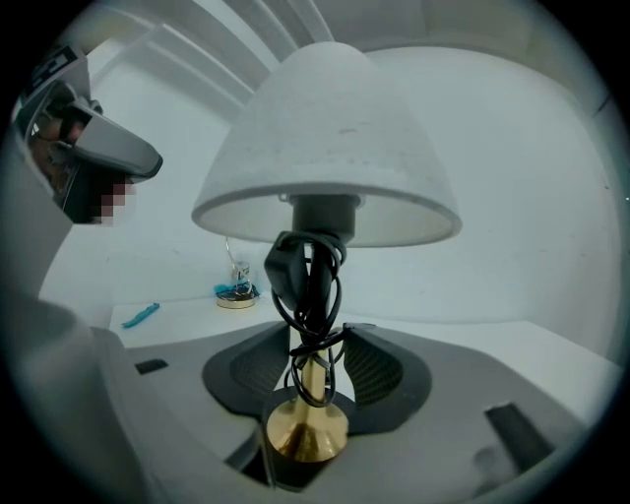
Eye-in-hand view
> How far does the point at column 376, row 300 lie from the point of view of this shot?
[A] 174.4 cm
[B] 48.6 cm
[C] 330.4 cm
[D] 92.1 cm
B
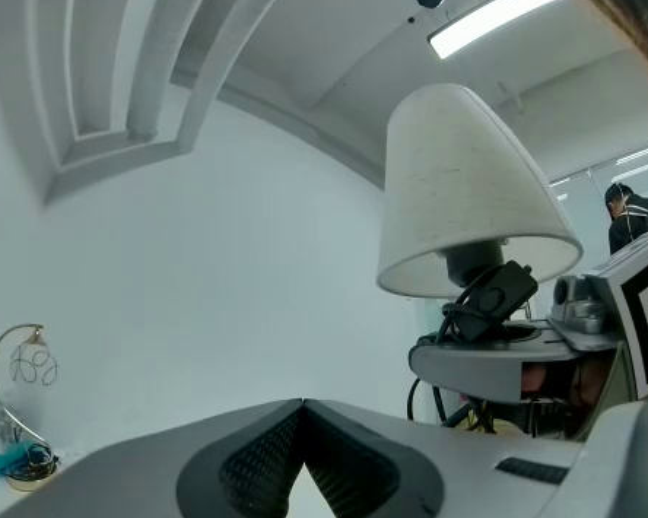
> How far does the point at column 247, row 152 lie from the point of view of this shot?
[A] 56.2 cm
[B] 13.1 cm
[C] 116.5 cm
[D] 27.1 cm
C
